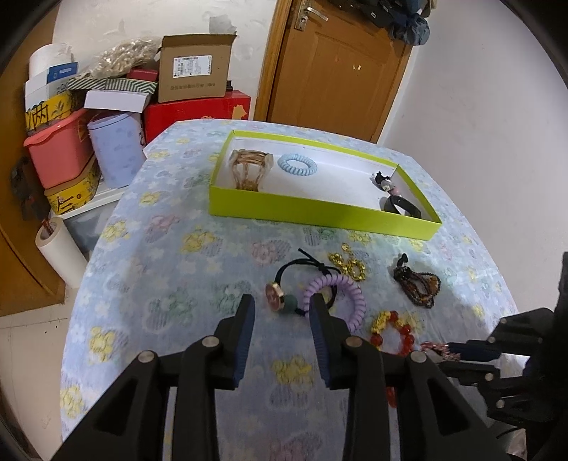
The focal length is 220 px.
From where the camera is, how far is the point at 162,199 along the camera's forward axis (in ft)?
0.673

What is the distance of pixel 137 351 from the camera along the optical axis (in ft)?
0.354

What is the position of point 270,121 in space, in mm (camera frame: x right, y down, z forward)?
(-49, -577, 919)

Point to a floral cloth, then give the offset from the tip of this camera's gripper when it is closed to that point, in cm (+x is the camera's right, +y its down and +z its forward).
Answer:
(170,269), offset (-8.6, -1.4, 2.5)

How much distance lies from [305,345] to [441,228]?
0.300 metres

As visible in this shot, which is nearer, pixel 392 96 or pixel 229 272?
pixel 229 272

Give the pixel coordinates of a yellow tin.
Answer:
(71,191)

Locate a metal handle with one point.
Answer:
(318, 14)

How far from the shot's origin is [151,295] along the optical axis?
13.7cm

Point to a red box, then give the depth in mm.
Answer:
(191, 115), 628 mm

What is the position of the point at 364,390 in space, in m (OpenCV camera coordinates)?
(0.026, 0.045, 0.053)

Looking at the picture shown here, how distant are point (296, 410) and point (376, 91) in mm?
1472

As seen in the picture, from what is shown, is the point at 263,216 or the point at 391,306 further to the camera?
the point at 263,216

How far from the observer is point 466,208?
889 millimetres

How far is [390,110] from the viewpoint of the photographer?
3.763 feet

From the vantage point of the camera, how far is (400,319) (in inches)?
6.23

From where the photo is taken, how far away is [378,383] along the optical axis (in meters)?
0.054

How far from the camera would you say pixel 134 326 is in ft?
0.388

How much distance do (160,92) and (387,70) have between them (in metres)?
1.231

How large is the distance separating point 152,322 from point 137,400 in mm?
94

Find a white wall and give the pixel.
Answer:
(479, 106)

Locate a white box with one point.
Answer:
[115, 101]
